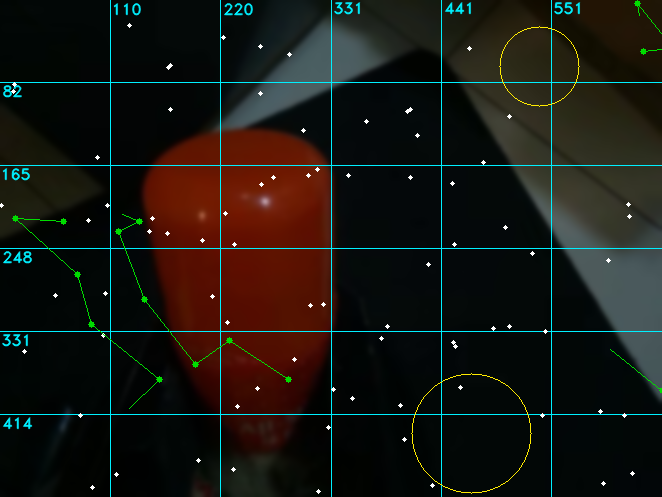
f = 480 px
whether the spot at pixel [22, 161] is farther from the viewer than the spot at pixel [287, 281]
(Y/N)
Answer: Y
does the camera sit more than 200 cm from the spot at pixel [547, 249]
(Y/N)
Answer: N
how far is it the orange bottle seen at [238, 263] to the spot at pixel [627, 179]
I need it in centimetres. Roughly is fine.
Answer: roughly 83 cm
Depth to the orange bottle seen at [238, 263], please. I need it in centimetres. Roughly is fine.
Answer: roughly 6 cm
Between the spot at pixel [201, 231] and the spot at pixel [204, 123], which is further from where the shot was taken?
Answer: the spot at pixel [204, 123]
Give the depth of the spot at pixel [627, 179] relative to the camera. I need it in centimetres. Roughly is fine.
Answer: roughly 74 cm
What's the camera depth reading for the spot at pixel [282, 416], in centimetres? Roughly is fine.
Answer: roughly 7 cm
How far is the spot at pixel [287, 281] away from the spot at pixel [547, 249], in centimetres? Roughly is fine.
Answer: roughly 72 cm
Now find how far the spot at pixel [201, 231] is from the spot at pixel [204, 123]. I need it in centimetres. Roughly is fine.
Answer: roughly 68 cm
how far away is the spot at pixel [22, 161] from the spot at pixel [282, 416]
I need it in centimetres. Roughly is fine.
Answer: roughly 81 cm
